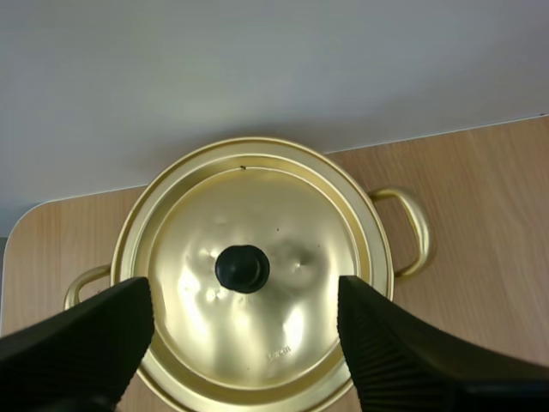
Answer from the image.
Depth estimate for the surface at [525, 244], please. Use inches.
9.9 in.
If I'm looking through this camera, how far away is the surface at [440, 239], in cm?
26.2 cm.
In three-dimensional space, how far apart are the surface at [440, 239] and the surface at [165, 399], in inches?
8.7 in.
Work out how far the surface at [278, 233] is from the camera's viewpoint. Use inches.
8.0 in.
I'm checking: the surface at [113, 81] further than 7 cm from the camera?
Yes.
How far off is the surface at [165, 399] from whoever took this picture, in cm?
19.3 cm.
